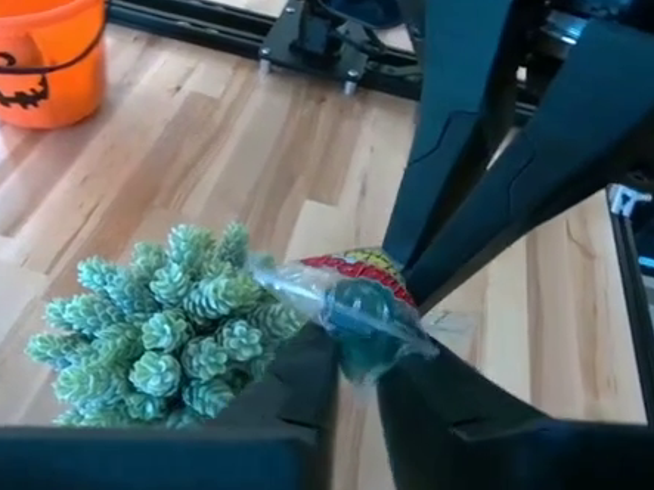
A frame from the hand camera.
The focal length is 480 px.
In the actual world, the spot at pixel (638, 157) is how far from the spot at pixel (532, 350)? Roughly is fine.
33 centimeters.
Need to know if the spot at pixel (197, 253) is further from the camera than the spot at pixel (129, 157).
Nope.
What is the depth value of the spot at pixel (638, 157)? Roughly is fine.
11 centimeters.
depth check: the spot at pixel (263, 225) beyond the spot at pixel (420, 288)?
Yep.
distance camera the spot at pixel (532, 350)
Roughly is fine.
41 centimeters.
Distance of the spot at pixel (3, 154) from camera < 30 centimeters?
Nope.
